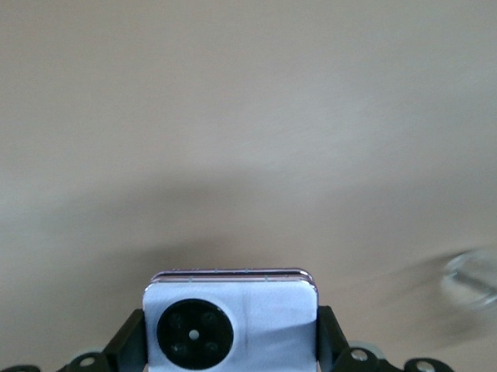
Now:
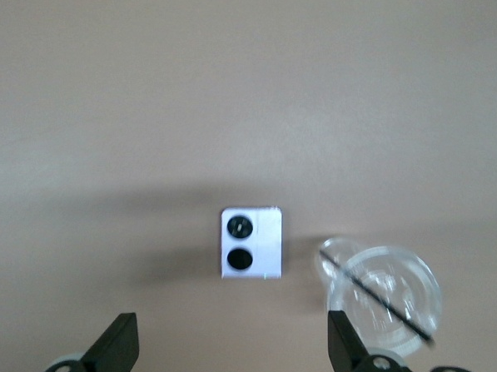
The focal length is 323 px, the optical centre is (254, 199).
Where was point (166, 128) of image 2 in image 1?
[249, 157]
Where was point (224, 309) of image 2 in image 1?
hidden
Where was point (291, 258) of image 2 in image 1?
[419, 284]
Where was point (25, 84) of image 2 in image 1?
[68, 134]
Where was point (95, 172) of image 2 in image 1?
[171, 226]
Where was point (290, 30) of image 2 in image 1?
[378, 13]
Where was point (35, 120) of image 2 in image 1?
[88, 176]
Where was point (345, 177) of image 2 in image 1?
[468, 178]
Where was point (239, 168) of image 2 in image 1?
[343, 190]
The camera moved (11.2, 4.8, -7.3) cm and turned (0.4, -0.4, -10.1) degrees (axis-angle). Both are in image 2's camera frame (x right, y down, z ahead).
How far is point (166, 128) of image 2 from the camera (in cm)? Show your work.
In image 1: (249, 157)
Lens distortion: small
Corrected for the turn = (249, 157) rotated by (-0.4, 0.4, 10.1) degrees = (258, 159)
Parallax in x = 258 − 166 = 92 px
Pixels from centre = 258 − 254 = 4 px
Depth = (focal length × move right − pixels from centre × move ahead) ÷ parallax = (323 × 11.2 − 4 × (-7.3)) ÷ 92 = (3617.6 − (-29.2)) ÷ 92 = 3646.8 ÷ 92 = 39.6 cm
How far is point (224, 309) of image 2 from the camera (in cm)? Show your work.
In image 1: hidden, so can't triangulate
Depth by eye ≈ 41.7 cm
